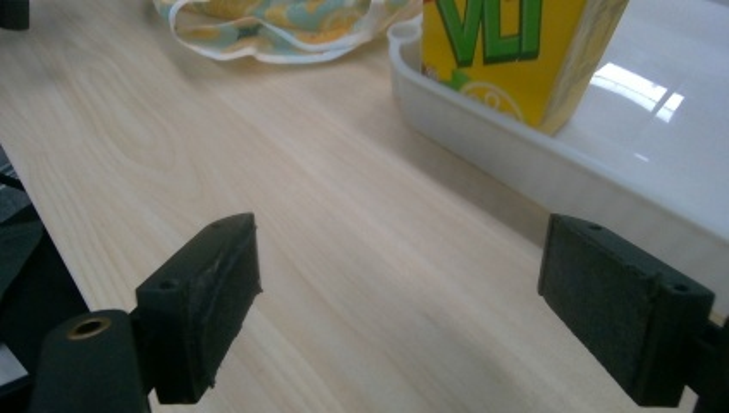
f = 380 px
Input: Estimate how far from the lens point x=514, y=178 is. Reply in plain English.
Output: Seen from the camera, point x=514, y=178 lies at a depth of 161 mm.
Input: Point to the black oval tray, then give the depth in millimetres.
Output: There isn't a black oval tray in this view.
